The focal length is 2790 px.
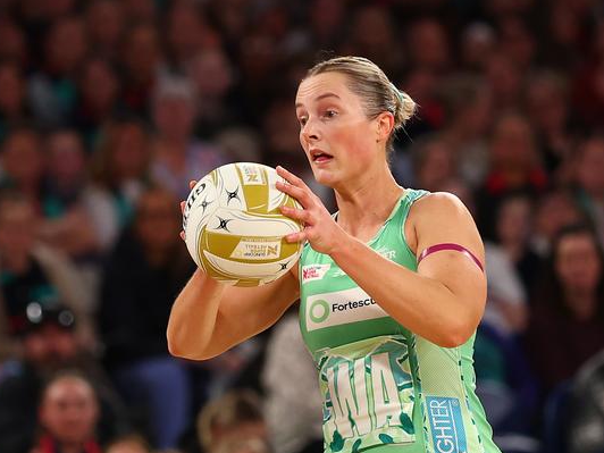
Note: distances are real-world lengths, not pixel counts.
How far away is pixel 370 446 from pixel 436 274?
506 millimetres

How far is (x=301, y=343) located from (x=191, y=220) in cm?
735

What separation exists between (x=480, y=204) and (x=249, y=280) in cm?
1073

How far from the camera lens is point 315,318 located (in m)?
6.95

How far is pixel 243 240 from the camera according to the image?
6.55 meters

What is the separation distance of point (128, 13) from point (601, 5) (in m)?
5.44

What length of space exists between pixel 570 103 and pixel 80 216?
6089mm

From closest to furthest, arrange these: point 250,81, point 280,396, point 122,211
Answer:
point 280,396, point 122,211, point 250,81

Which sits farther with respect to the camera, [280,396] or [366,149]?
[280,396]

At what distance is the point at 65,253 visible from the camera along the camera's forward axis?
640 inches

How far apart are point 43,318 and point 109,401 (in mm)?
603

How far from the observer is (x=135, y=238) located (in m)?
15.5

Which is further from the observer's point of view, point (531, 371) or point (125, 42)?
point (125, 42)

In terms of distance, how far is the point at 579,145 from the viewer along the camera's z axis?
747 inches

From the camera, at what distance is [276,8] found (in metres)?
21.7

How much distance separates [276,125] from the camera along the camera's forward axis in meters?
18.7

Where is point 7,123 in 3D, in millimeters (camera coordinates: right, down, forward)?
(-1872, -657, 17734)

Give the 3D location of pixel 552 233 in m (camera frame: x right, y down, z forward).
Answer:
(1.53, 0.04, 17.11)

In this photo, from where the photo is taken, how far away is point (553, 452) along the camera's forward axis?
1367 cm

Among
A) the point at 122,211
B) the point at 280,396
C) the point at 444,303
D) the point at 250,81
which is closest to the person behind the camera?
the point at 444,303

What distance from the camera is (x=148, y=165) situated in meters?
17.2

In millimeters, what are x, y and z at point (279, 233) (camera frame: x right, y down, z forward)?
(-52, 16, 6492)

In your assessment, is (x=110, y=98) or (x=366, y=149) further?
(x=110, y=98)
